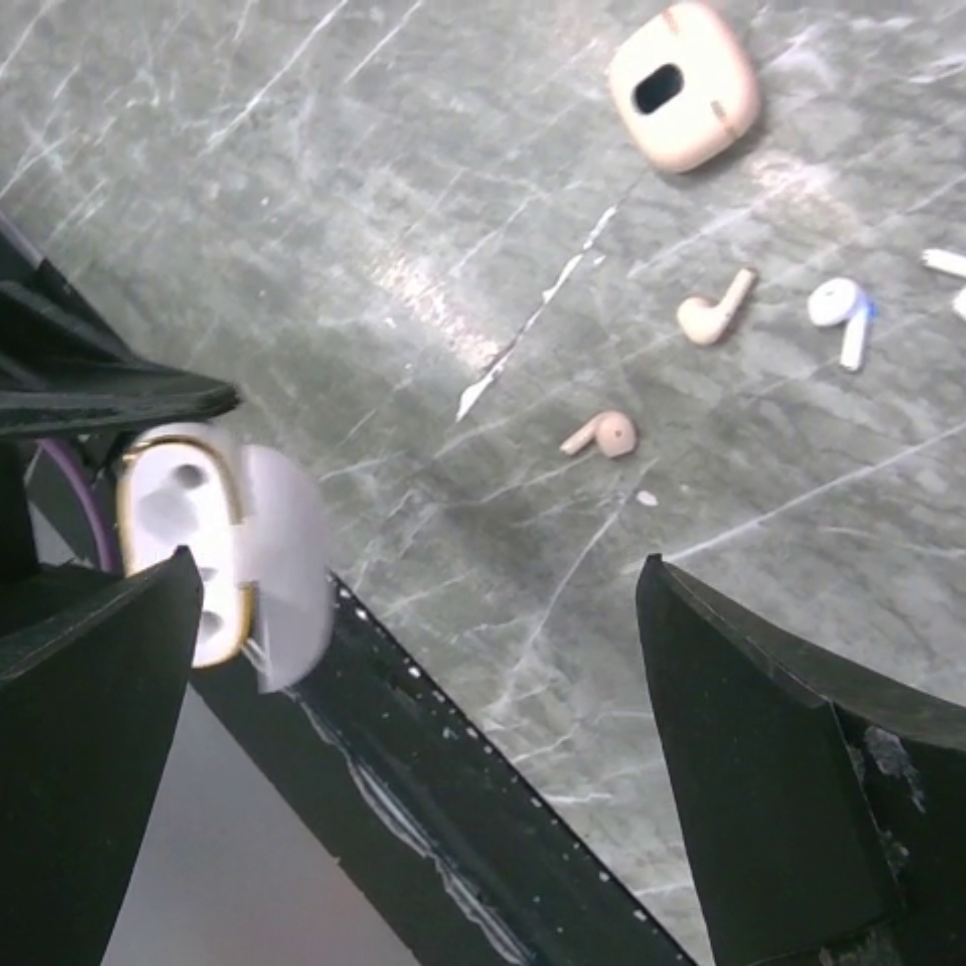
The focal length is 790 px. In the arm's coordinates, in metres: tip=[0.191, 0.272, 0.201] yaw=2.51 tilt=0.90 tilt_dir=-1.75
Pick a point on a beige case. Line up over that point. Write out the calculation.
Beige case: pixel (681, 79)
Spot straight below the gripper: (666, 485)
Gap right in the image ≈ 0.009 m
Gap up in the image ≈ 0.144 m
Image right, in the arm's axes = (cos(yaw), sin(yaw)) = (cos(2.51), sin(2.51)) = (-0.807, 0.590)
Image up, in the arm's axes = (-sin(yaw), cos(yaw)) = (-0.590, -0.807)
Move = gap right · image right + gap up · image up = 0.009 · (-0.807, 0.590) + 0.144 · (-0.590, -0.807) = (-0.092, -0.111) m
New position = tip + move = (0.191, 0.272) + (-0.092, -0.111) = (0.099, 0.161) m
Distance to move = √((-0.092)² + (-0.111)²) = 0.144 m
Already lined up (within 0.02 m)? 0.144 ≥ 0.02, so no
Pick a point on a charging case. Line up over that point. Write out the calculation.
Charging case: pixel (208, 494)
Spot straight below the gripper: (666, 485)
Gap right in the image ≈ -0.041 m
Gap up in the image ≈ 0.015 m
Image right, in the arm's axes = (cos(yaw), sin(yaw)) = (cos(2.51), sin(2.51)) = (-0.807, 0.590)
Image up, in the arm's axes = (-sin(yaw), cos(yaw)) = (-0.590, -0.807)
Move = gap right · image right + gap up · image up = -0.041 · (-0.807, 0.590) + 0.015 · (-0.590, -0.807) = (0.024, -0.036) m
New position = tip + move = (0.191, 0.272) + (0.024, -0.036) = (0.215, 0.236) m
Distance to move = √(0.024² + (-0.036)²) = 0.043 m
Already lined up (within 0.02 m)? 0.043 ≥ 0.02, so no
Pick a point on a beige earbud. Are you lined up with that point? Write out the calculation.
Beige earbud: pixel (703, 320)
Spot straight below the gripper: (666, 485)
Gap right in the image ≈ 0.015 m
Gap up in the image ≈ 0.062 m
Image right, in the arm's axes = (cos(yaw), sin(yaw)) = (cos(2.51), sin(2.51)) = (-0.807, 0.590)
Image up, in the arm's axes = (-sin(yaw), cos(yaw)) = (-0.590, -0.807)
Move = gap right · image right + gap up · image up = 0.015 · (-0.807, 0.590) + 0.062 · (-0.590, -0.807) = (-0.049, -0.041) m
New position = tip + move = (0.191, 0.272) + (-0.049, -0.041) = (0.142, 0.231) m
Distance to move = √((-0.049)² + (-0.041)²) = 0.064 m
Lined up (within 0.02 m)? 0.064 ≥ 0.02, so no
